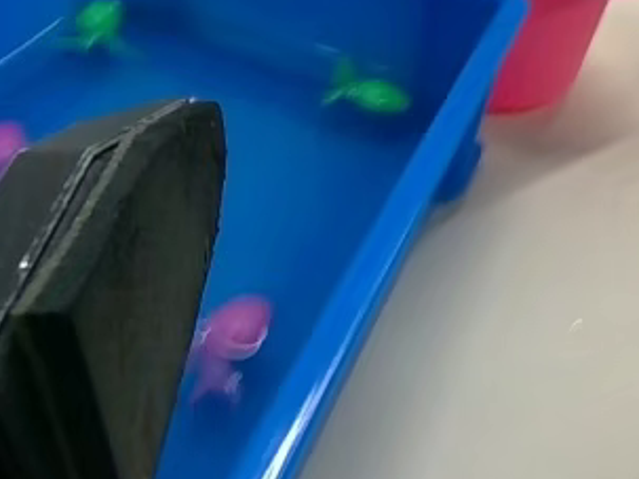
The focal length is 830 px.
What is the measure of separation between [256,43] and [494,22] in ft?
0.361

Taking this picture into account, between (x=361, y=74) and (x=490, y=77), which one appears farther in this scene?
(x=361, y=74)

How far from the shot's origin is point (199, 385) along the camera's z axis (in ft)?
0.774

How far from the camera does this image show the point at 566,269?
31.0 cm

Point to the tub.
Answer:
(300,199)

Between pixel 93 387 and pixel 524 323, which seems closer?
pixel 93 387

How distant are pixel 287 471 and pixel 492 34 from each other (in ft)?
0.579

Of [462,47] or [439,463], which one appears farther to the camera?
[462,47]

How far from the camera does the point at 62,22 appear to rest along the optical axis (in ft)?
1.119

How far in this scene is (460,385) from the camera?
0.264 m

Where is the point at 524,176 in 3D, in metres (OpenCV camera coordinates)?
(0.088, -0.027, 0.348)

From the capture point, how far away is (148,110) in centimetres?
8.4

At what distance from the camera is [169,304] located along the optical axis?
0.267 feet

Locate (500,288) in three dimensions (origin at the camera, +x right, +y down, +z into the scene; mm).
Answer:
(66, 18, 300)

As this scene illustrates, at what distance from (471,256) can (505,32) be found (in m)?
0.084

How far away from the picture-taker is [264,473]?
0.532 ft

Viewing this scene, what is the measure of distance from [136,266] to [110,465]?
0.016 meters

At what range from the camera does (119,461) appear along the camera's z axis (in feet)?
0.232
